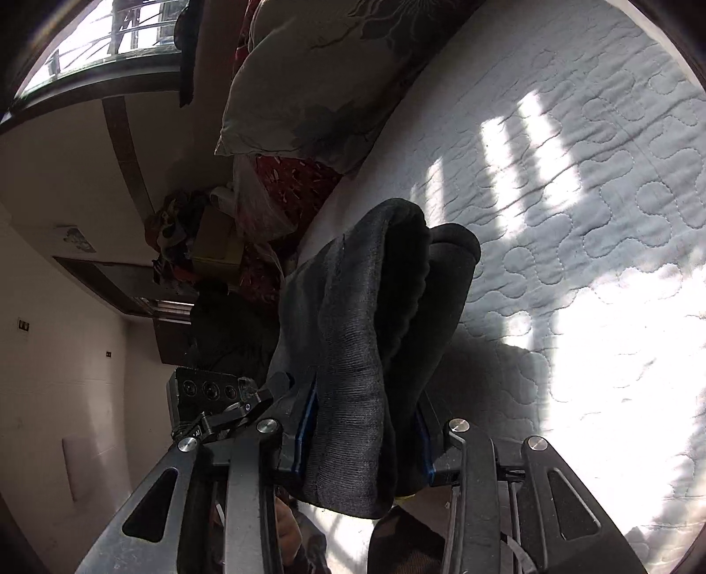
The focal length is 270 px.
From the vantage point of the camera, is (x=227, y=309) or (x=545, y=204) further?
(x=227, y=309)

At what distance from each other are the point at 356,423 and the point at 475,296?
5.34 inches

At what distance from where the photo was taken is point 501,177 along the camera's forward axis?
0.504 ft

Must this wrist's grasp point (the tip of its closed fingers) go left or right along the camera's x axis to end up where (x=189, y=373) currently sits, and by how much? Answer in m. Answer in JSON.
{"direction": "left", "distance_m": 0.178}

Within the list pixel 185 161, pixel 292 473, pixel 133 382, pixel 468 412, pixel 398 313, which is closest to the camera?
pixel 292 473

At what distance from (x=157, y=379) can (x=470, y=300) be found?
161.19 inches

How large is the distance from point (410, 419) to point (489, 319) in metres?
0.106

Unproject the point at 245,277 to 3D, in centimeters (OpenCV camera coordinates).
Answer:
(-47.2, -11.1, 105.3)

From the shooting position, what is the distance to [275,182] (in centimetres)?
62.7

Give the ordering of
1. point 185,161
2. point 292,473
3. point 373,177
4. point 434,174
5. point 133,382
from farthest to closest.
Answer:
point 133,382, point 185,161, point 373,177, point 434,174, point 292,473

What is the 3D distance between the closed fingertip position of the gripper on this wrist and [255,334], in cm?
70.9

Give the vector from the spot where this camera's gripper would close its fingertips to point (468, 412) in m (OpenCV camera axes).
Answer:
(0.075, 0.040, 0.042)

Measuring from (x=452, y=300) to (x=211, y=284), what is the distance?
1.170m

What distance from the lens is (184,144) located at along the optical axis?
2.273 ft

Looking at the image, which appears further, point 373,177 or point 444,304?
point 373,177

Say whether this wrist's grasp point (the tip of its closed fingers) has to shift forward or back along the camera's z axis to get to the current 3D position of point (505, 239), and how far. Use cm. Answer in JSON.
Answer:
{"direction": "forward", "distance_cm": 2.5}

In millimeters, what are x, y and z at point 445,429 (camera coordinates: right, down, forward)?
(27, 40, 77)

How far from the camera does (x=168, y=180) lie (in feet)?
2.782

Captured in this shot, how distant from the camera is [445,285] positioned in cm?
10.4

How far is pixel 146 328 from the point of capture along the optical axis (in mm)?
2924

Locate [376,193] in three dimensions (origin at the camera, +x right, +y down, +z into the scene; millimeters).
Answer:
(22, -146, 337)

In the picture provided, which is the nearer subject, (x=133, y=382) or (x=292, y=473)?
(x=292, y=473)

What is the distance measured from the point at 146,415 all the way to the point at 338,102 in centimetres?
421.5

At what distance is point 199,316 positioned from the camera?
34.65 inches

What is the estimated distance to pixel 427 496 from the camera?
204 mm

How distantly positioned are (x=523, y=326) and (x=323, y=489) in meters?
0.137

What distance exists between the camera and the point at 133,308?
272.4 cm
